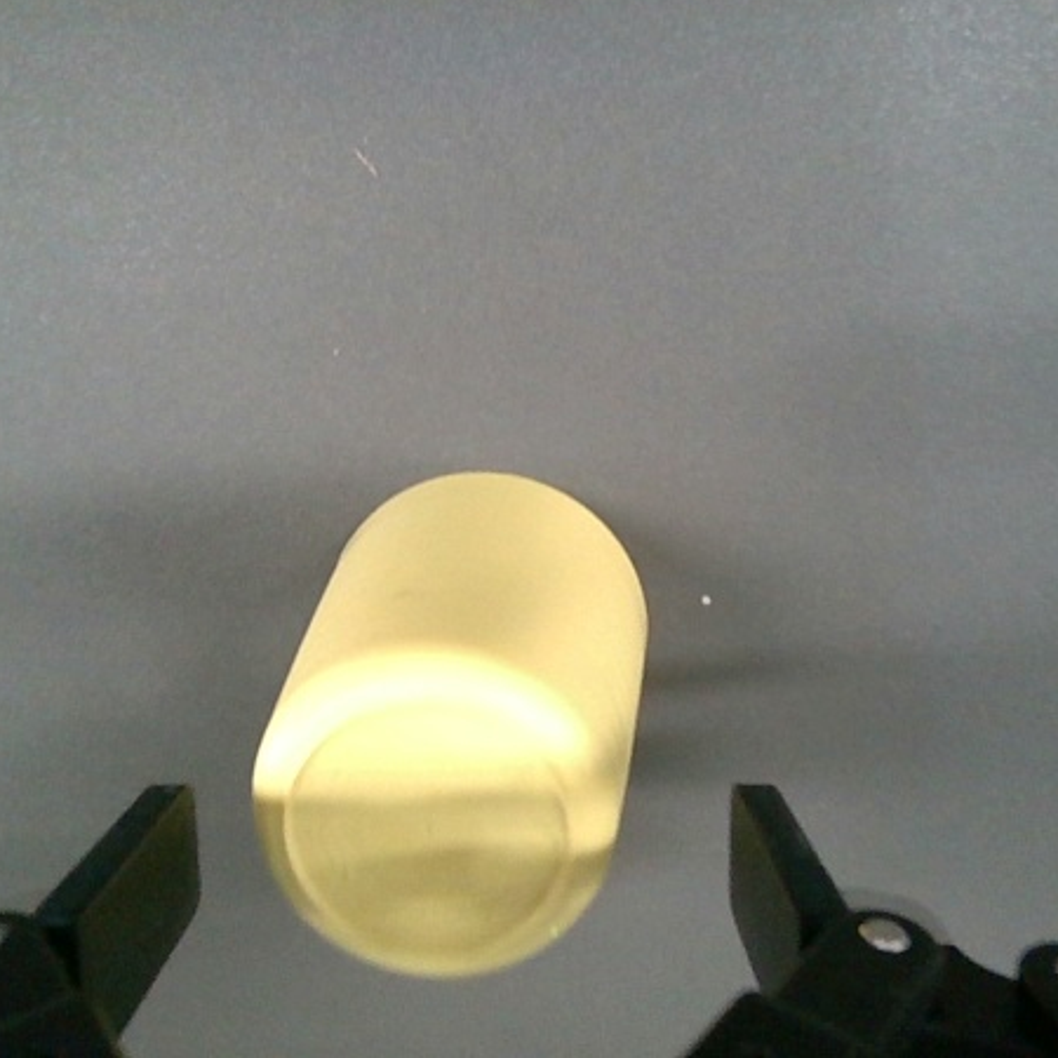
Does the yellow cup at (452, 727) have a width larger than 13 centimeters? (Y/N)
N
What is the longest dimension of the yellow cup at (452, 727), in centimeters?
10.1 centimeters
Depth of the yellow cup at (452, 727) from the viewer, in centimeters?
13.3 centimeters
